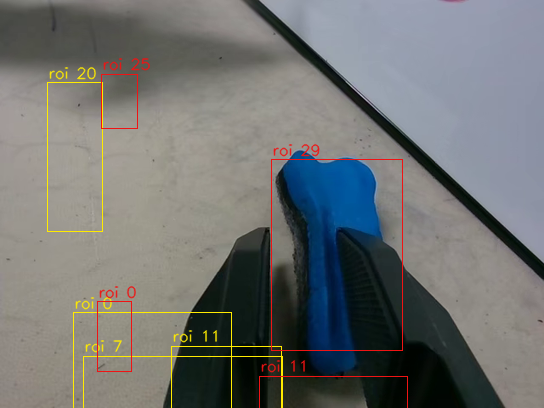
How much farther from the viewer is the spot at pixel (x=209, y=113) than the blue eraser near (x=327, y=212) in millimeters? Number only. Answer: 50
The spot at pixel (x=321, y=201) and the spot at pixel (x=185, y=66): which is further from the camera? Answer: spot at pixel (x=185, y=66)
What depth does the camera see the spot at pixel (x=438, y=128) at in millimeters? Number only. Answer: 142
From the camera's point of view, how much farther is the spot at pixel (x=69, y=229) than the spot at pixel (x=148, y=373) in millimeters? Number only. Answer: 23
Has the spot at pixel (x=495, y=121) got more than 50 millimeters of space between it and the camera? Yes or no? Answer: yes
